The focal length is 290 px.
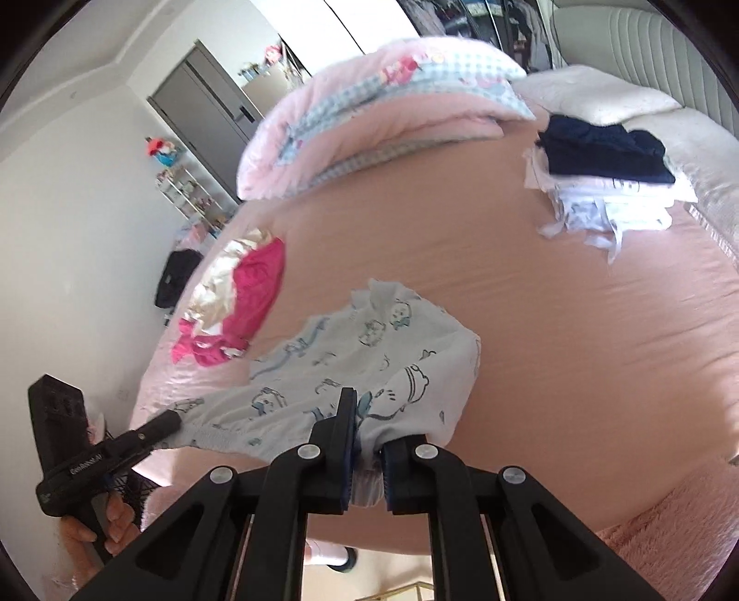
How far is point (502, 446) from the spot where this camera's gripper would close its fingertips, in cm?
17.7

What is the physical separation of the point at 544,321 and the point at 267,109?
7.560ft

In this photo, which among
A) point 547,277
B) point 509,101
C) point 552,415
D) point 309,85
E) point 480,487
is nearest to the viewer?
point 480,487

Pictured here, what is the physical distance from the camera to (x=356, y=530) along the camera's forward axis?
0.790ft

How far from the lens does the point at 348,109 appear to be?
631 mm

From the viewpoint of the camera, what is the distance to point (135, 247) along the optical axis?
1.689 metres

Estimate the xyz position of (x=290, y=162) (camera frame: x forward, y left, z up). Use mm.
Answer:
(765, 239, 491)

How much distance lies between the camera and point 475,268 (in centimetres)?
36.7

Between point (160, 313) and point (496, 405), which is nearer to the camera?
point (496, 405)

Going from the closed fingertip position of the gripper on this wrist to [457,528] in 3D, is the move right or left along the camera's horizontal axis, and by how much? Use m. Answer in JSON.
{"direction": "right", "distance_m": 0.019}

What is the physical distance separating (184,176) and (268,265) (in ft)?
7.677

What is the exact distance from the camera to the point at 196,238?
6.521ft

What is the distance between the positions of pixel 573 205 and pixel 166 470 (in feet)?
2.809

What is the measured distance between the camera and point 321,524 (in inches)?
10.23

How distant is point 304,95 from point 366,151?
0.847ft

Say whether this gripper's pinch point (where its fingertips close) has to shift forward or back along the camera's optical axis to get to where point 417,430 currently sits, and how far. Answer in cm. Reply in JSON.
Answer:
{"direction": "back", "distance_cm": 3.8}

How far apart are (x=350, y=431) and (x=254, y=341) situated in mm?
491

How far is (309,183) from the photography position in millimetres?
910

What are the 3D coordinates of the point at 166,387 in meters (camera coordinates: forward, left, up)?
(0.634, 0.559, -0.183)

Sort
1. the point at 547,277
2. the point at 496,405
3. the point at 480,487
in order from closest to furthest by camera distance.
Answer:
the point at 480,487, the point at 496,405, the point at 547,277

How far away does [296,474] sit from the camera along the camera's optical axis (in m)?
0.068

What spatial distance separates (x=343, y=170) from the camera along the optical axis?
32.33 inches

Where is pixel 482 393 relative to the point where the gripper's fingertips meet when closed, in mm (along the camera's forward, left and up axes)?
(139, -116, -36)

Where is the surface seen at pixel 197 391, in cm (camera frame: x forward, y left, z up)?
(53.9, 37.8, -15.4)

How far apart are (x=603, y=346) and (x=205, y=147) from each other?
3293mm

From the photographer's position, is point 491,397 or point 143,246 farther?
point 143,246

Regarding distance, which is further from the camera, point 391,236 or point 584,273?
point 391,236
